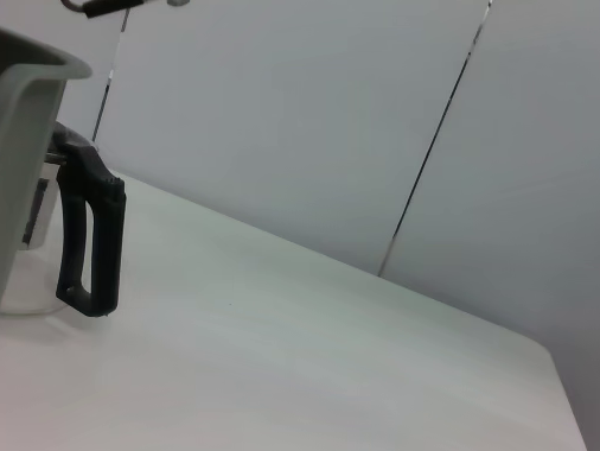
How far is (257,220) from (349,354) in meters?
0.31

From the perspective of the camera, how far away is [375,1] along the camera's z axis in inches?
31.11

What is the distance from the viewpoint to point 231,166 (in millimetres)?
858

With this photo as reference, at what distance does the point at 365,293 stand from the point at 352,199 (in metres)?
0.13

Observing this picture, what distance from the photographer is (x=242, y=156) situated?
33.57 inches

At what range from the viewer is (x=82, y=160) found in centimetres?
44.0

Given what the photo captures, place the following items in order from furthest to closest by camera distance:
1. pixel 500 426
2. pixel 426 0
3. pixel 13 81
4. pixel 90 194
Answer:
pixel 426 0, pixel 500 426, pixel 90 194, pixel 13 81

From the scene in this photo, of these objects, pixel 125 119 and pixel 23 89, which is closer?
pixel 23 89

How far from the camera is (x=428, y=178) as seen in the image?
825mm

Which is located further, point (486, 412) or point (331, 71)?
point (331, 71)

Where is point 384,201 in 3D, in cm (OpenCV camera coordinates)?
(9.8, -2.8, 83.9)

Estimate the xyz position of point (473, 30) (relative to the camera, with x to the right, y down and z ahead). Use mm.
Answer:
(184, -208, 782)

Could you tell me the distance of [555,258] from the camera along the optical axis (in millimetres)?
819

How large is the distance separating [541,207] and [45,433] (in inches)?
23.90

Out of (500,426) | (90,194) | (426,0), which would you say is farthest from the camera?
(426,0)

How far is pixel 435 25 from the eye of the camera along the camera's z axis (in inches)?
31.01

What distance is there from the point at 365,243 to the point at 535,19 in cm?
30.1

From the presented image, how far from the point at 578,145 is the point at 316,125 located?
281mm

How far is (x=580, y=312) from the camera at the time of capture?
0.82 meters

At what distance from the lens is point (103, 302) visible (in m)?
0.46

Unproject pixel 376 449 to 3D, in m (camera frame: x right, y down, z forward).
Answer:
(0.049, 0.144, 0.472)

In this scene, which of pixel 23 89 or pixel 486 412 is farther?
pixel 486 412

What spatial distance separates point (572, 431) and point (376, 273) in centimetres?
30.0
